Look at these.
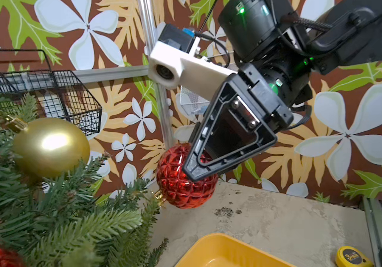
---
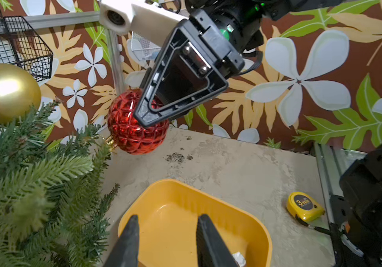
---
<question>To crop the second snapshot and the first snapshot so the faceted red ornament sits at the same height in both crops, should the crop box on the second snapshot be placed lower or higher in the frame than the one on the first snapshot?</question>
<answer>Higher.</answer>
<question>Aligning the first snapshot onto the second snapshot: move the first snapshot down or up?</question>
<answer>Up.</answer>
